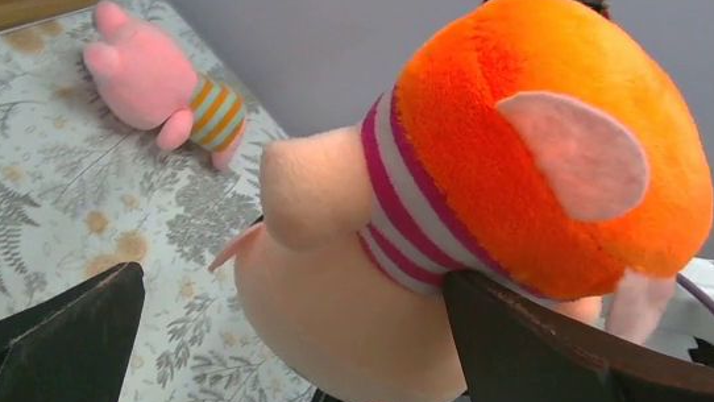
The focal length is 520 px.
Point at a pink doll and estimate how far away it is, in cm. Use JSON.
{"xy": [148, 83], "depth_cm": 50.5}
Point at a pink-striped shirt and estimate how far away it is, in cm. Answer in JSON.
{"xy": [415, 237], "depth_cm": 13.5}
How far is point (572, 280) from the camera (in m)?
0.12
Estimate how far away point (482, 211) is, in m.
0.12
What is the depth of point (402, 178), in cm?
12.8
